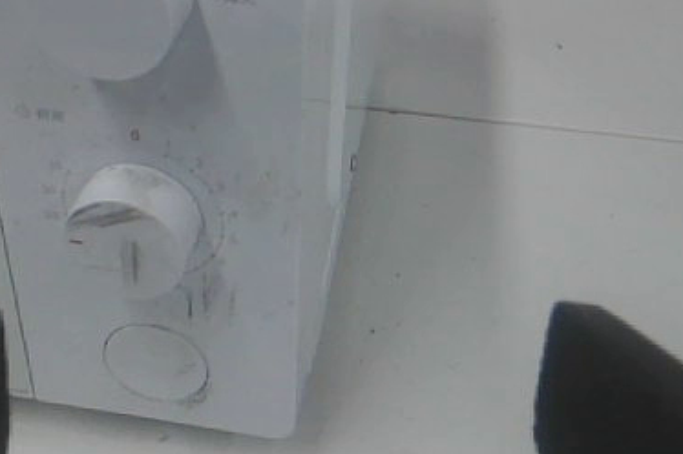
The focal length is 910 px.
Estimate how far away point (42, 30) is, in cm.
22.0
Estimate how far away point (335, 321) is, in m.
0.39
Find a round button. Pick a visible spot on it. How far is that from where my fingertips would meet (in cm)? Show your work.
Where the fingertips would meet: pixel (274, 371), depth ≈ 12.0 cm
Round button: pixel (154, 361), depth ≈ 30.3 cm
Forward = object depth − fingertip depth = 30.3 − 12.0 = 18.3 cm
Right of the fingertips ≈ -3.9 cm
Down from the fingertips ≈ 4.4 cm
Distance = √(forward² + right² + down²) = √(18.3² + (-3.9)² + 4.4²) = 19.2 cm
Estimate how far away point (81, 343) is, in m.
0.30
